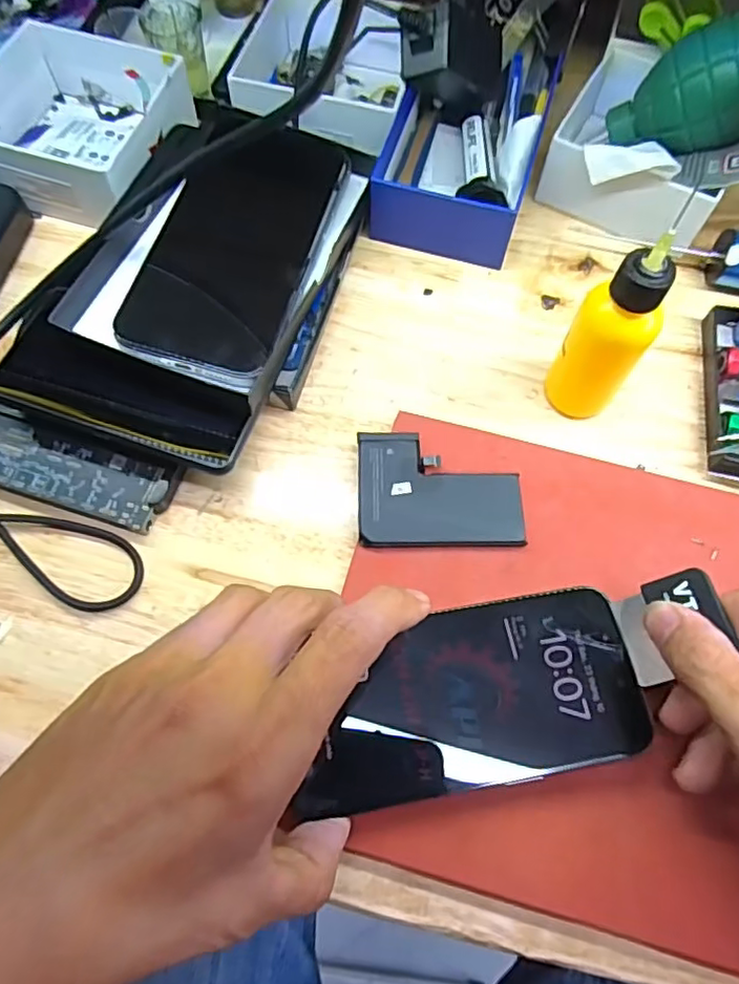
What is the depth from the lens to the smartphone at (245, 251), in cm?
32.0
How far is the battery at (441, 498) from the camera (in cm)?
29.6
